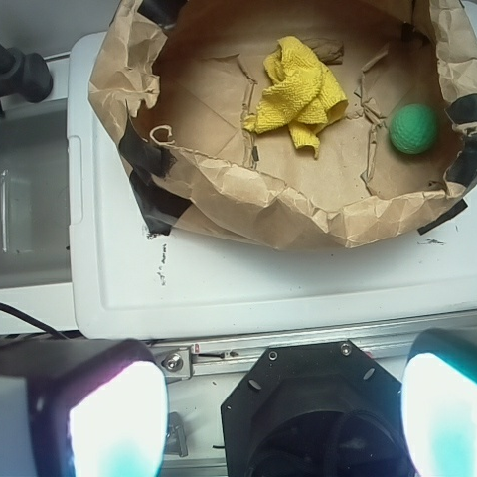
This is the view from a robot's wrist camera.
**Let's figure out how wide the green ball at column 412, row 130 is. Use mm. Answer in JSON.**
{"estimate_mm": 40}

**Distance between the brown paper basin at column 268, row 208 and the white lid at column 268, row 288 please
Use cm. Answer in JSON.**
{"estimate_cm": 12.0}

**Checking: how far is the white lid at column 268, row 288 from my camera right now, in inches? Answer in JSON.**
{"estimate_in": 11.2}

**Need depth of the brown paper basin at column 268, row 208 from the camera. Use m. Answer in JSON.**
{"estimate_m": 0.180}

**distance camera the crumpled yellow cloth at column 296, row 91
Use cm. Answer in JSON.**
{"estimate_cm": 24.8}

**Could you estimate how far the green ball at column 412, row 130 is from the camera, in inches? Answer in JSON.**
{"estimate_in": 10.3}

